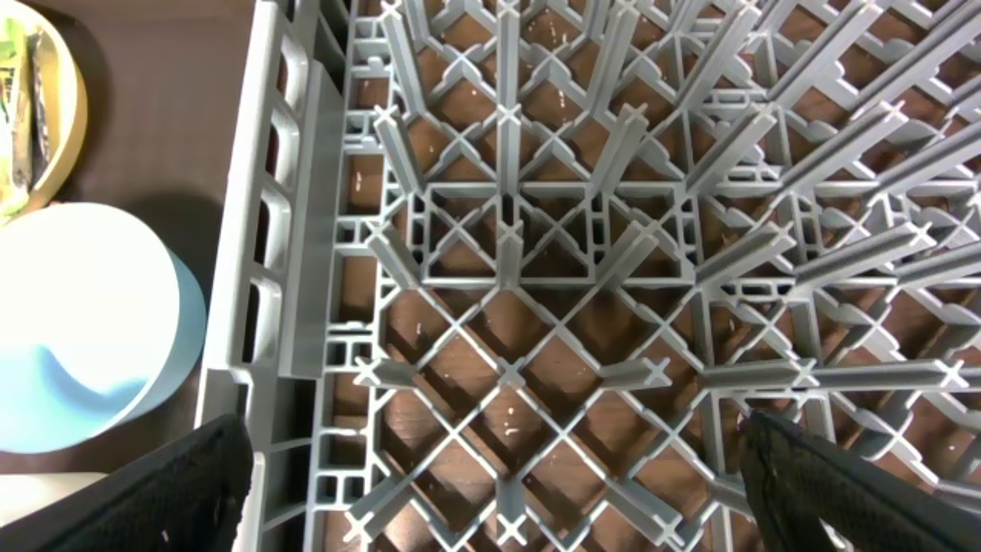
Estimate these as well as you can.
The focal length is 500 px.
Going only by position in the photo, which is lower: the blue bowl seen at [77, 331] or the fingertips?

the fingertips

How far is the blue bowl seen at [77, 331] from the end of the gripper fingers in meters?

0.294 m

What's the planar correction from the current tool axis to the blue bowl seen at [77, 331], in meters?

0.231 m to the left, 0.074 m down

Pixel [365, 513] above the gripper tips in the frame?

no

